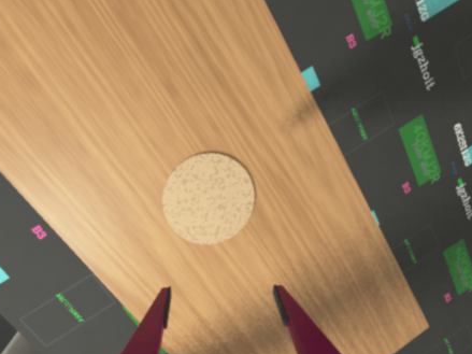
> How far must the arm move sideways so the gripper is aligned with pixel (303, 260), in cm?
Best guess: 11.5 centimeters to the right.
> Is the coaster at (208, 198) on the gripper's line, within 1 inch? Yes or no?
yes
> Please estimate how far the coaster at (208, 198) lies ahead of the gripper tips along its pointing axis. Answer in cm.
Roughly 15.0 centimeters ahead of the tips.
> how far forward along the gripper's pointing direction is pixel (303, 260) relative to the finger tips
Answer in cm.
15.7 centimeters in the pointing direction.
